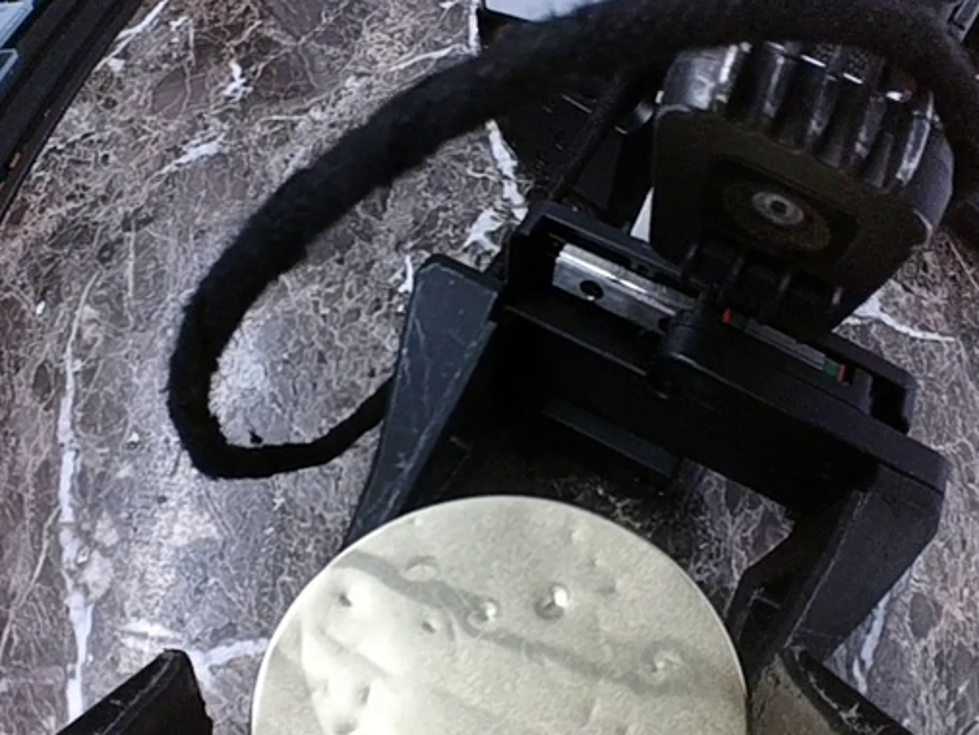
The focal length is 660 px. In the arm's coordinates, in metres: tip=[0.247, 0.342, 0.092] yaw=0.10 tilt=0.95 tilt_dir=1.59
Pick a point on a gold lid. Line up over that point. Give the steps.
Gold lid: at (504, 658)
Going straight down, the gripper lands at: (480, 697)
Offset right in the image ≈ 0.004 m
Offset up in the image ≈ 0.006 m
Image right, in the arm's axes = (cos(yaw), sin(yaw)) = (cos(0.10), sin(0.10)) = (0.995, 0.100)
Image up, in the arm's axes = (-sin(yaw), cos(yaw)) = (-0.100, 0.995)
Move = offset right × image right + offset up × image up = 0.004 × (0.995, 0.100) + 0.006 × (-0.100, 0.995) = (0.003, 0.006) m
New position = tip + move = (0.247, 0.342) + (0.003, 0.006) = (0.250, 0.348) m
Length of the move = √(0.003² + 0.006²) = 0.007 m
Already lined up (within 0.02 m)? 0.007 < 0.02, so yes
